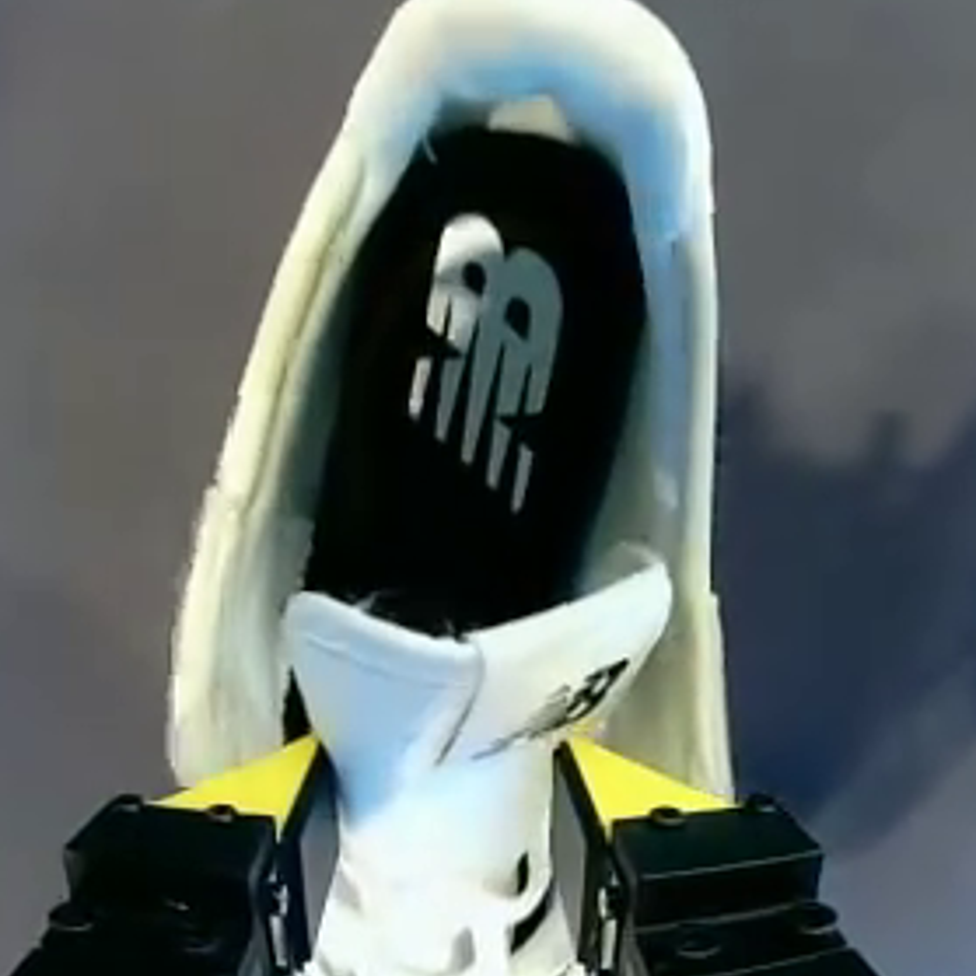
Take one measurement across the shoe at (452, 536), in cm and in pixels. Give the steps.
Physical size ≈ 8.2 cm
Edge pixels: (198, 544), (709, 529)
Size in the image = sqrt((709 - 198)^2 + (544 - 529)^2) = 511 px
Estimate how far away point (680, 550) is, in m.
0.11
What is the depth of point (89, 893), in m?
0.07
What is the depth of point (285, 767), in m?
0.10
